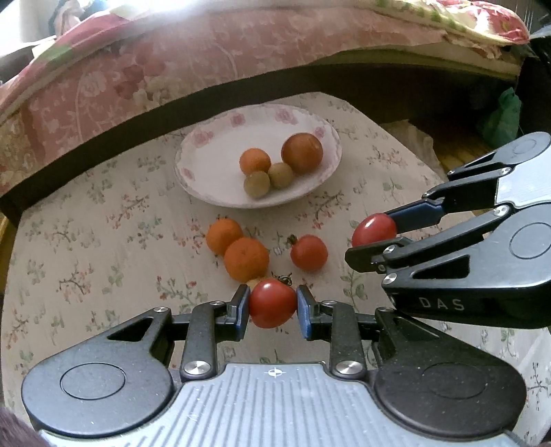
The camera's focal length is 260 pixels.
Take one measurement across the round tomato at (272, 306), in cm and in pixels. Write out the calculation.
True size: about 3.0 cm
Endpoints: (271, 277), (274, 328)
Size in pixels = sqrt((274 - 271)^2 + (328 - 277)^2) = 51 px
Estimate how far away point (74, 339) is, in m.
0.174
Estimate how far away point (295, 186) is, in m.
0.255
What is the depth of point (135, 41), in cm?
24.3
